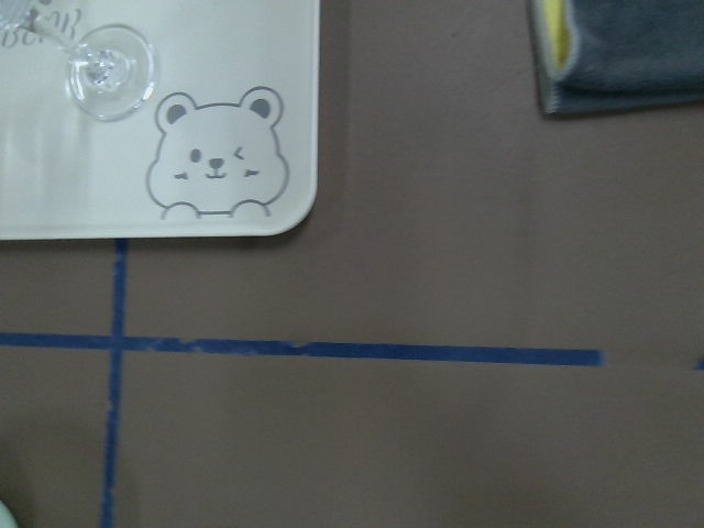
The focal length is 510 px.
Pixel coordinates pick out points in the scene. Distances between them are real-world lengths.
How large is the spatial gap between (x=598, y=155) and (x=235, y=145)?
238 millimetres

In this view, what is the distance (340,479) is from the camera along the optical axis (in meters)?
0.332

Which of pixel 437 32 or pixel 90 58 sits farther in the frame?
pixel 90 58

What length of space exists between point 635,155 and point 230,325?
0.928ft

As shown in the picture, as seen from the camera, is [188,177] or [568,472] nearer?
[568,472]

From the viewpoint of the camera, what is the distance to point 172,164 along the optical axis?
359 mm

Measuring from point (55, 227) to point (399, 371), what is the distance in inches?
10.45

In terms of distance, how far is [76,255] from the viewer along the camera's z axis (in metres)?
0.369

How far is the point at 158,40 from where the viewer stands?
1.199 feet

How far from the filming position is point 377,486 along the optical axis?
0.328 m

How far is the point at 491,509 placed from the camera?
0.317m

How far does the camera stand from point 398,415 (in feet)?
1.078

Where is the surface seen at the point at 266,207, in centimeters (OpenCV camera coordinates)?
(-5.9, -3.7, 34.5)

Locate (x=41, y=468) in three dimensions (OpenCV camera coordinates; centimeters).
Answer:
(-22.4, 14.8, 36.4)

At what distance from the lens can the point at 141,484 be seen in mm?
352

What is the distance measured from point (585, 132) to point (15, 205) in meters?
0.402

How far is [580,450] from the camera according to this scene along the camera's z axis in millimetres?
311

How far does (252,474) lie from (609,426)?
0.230 meters

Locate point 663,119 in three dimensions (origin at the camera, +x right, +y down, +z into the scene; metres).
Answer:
(0.191, -0.088, 0.313)

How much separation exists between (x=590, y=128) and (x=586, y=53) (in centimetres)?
4.4
